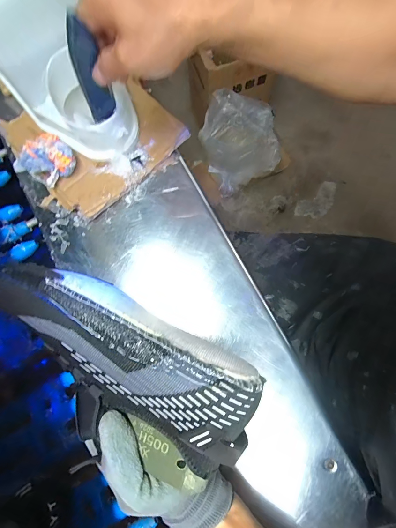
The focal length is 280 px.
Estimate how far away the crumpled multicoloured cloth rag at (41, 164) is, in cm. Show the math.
Edge pixels: (22, 146), (73, 173)
Actual span ~ 7.8 cm
Span in pixels = sqrt((73 - 22)**2 + (173 - 146)**2) = 58 px
Distance from the camera = focal length * actual span / span in pixels = 280 * 7.8 / 58 = 37.7 cm
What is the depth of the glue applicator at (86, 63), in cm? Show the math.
Edge pixels: (70, 9), (105, 120)
Actual span ~ 12.6 cm
Span in pixels = sqrt((105 - 70)**2 + (120 - 9)**2) = 116 px
Distance from the camera = focal length * actual span / span in pixels = 280 * 12.6 / 116 = 30.4 cm
